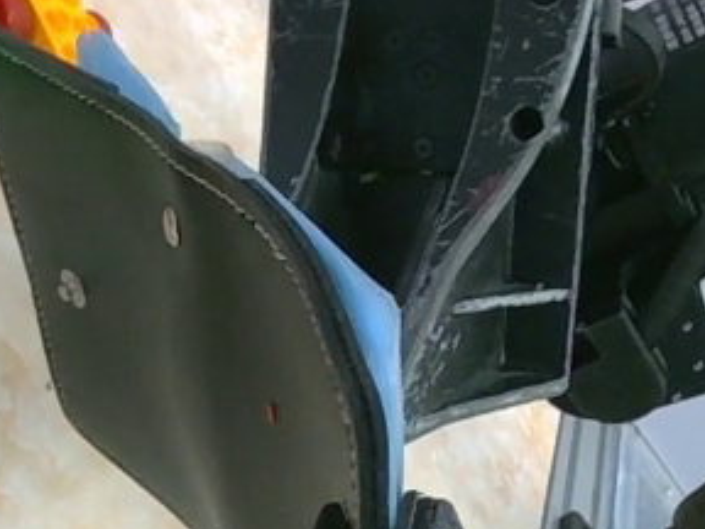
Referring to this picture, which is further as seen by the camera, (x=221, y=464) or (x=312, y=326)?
(x=221, y=464)

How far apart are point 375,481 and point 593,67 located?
0.158m

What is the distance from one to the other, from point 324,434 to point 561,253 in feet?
0.418

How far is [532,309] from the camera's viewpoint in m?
0.256

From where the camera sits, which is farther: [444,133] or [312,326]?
[444,133]

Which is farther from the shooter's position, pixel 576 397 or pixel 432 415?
pixel 576 397

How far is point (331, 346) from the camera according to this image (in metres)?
0.133

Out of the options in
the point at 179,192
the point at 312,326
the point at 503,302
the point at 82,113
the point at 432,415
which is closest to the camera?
the point at 312,326

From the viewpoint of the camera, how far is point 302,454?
152mm

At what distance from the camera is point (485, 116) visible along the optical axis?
0.238m

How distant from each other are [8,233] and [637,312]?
0.228 meters

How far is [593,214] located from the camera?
1.161 feet

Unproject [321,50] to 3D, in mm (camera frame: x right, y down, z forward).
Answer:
(-7, -50, 258)

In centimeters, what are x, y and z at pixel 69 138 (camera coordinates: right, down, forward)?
(-5.0, -2.2, 19.5)

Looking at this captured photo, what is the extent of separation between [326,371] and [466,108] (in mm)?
138

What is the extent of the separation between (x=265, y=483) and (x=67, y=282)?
0.067 m

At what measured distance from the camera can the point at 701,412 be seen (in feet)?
2.777

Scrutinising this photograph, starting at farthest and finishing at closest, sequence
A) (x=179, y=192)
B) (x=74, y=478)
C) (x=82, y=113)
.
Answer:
(x=74, y=478) → (x=82, y=113) → (x=179, y=192)

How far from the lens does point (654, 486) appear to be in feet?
2.707

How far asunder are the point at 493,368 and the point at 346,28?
88 mm

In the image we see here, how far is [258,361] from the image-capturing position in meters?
0.157

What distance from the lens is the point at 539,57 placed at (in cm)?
24.0

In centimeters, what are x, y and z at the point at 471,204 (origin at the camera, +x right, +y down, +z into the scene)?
(2.5, -1.2, 22.3)
